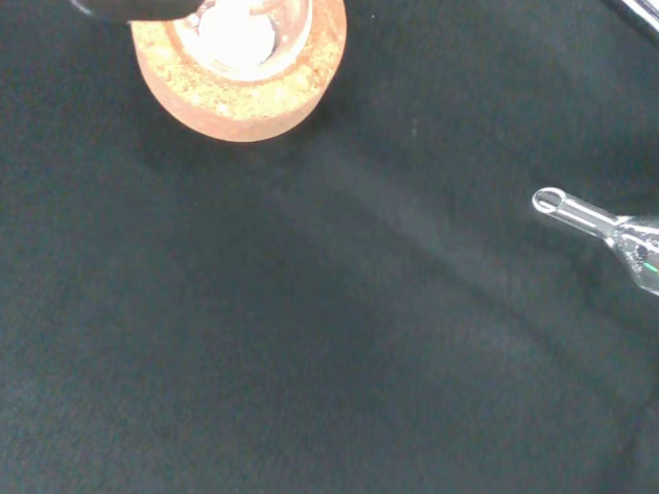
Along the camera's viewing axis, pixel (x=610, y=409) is 28.1 centimetres out.
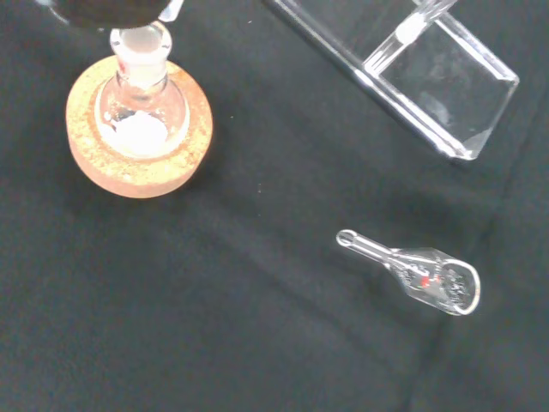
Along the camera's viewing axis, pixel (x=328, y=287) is 34.0 centimetres out.
